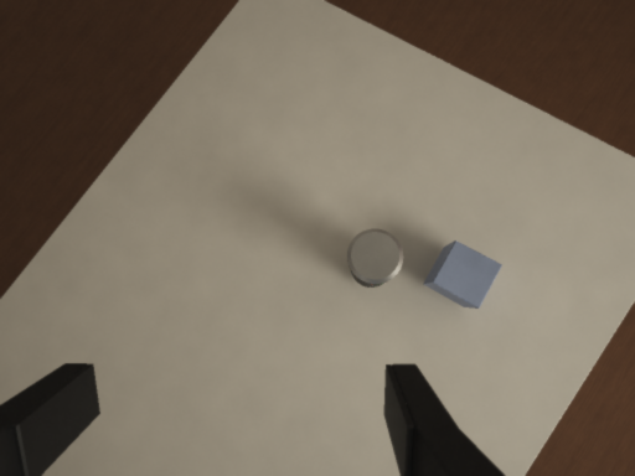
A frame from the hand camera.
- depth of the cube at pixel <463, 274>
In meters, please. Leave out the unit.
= 0.361
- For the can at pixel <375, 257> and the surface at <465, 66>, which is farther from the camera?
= surface at <465, 66>
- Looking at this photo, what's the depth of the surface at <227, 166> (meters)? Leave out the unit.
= 0.486
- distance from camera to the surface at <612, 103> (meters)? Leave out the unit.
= 1.209
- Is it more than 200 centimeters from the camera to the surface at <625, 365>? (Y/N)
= N.
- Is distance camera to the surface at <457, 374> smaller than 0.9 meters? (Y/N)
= Y.
